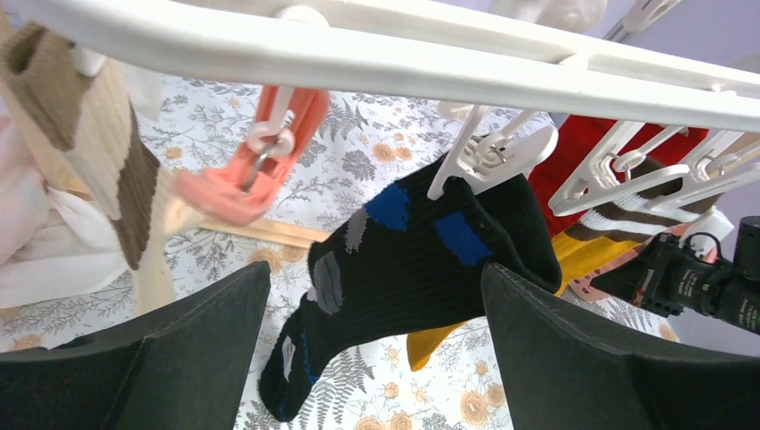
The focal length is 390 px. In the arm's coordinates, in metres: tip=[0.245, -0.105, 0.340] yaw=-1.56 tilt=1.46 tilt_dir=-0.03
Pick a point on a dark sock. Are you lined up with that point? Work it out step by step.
Dark sock: at (397, 264)
Spot straight below the gripper: (376, 267)
Error right in the picture ≈ 0.021 m
Error up in the picture ≈ 0.018 m
Picture right, in the arm's axes = (cos(yaw), sin(yaw)) = (cos(-1.56), sin(-1.56)) = (0.011, -1.000)
Picture up, in the arm's axes = (-sin(yaw), cos(yaw)) = (1.000, 0.011)
Move = error right × picture right + error up × picture up = 0.021 × (0.011, -1.000) + 0.018 × (1.000, 0.011) = (0.018, -0.021) m
Goal = tip + move = (0.245, -0.105) + (0.018, -0.021) = (0.263, -0.126) m
Distance to move = √(0.018² + (-0.021)²) = 0.028 m
Lined up (within 0.02 m)? 0.028 ≥ 0.02, so no
